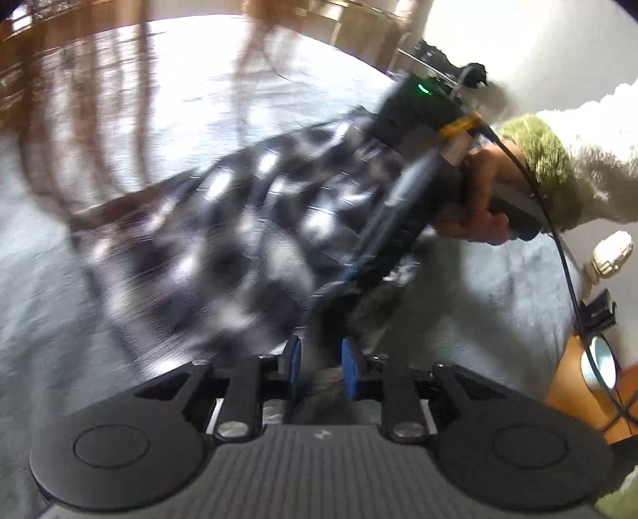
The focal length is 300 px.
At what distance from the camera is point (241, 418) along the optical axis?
64 mm

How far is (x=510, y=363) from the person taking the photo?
0.236 m

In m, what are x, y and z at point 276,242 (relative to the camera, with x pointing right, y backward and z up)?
(-0.036, -0.251, 0.024)

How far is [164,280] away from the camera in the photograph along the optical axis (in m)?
0.207

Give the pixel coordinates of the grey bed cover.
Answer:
[239, 100]

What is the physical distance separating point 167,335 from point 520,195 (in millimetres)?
281

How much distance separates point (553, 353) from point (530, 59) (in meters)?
1.657

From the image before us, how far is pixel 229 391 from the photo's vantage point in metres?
0.078

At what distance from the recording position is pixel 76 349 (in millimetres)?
168

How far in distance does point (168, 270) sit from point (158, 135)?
0.218 metres

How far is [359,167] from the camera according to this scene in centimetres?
33.0

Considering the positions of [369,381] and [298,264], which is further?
[298,264]

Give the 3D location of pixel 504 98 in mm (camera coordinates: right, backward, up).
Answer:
(1061, -1249, 983)

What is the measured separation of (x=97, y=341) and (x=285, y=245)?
0.579ft

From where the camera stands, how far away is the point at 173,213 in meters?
0.240

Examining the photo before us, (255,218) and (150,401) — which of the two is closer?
(150,401)

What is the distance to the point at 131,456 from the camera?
0.043 m

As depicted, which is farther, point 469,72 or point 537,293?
point 469,72
